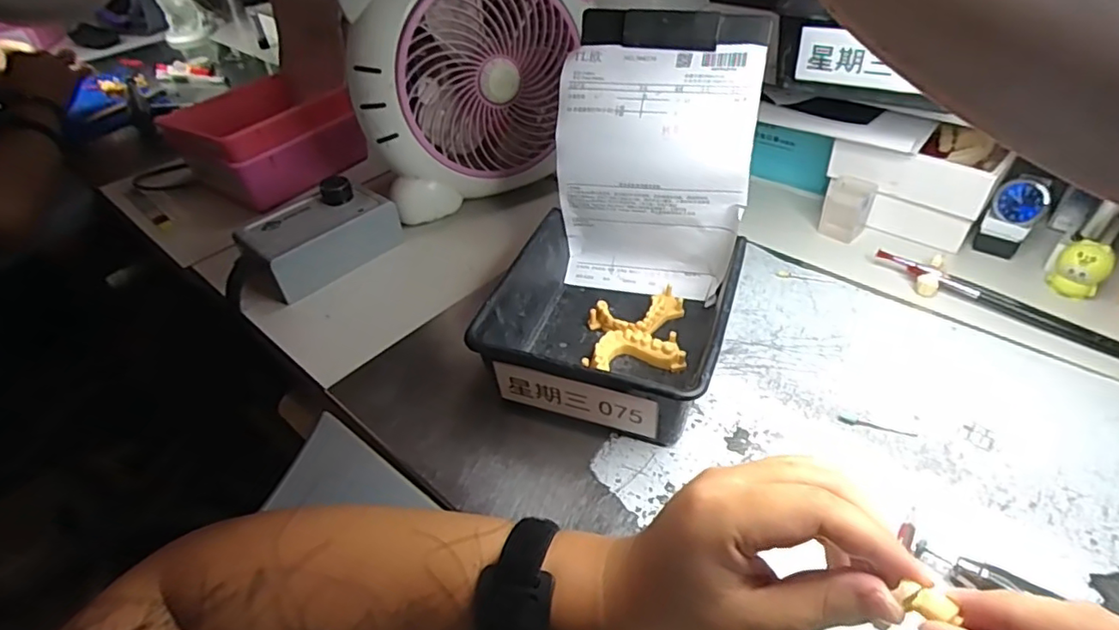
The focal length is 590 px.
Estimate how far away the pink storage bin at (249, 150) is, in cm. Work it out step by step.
Endpoints: (179, 155), (347, 90)
True size ≈ 21.6 cm
Size in the image = √((347 - 179)² + (155 - 90)²) = 180 px
Depth = focal length · true size / size in the image = 590 · 21.6 / 180 = 70.8 cm
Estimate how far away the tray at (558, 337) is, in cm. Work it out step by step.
Endpoints: (482, 304), (713, 372)
True size ≈ 18.1 cm
Size in the image = √((713 - 482)² + (372 - 304)²) = 241 px
Depth = focal length · true size / size in the image = 590 · 18.1 / 241 = 44.3 cm
